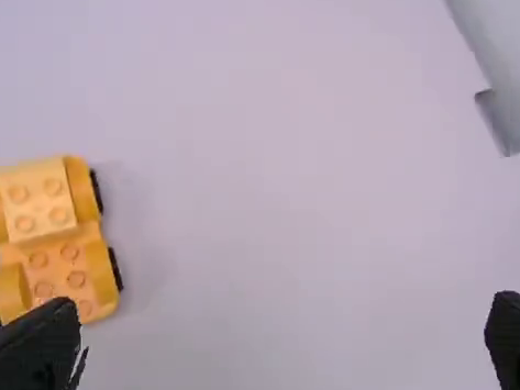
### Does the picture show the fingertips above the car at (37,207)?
no

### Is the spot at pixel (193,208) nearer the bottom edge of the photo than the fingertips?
no

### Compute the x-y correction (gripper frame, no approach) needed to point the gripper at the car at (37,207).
13 centimetres to the left, 5 centimetres down

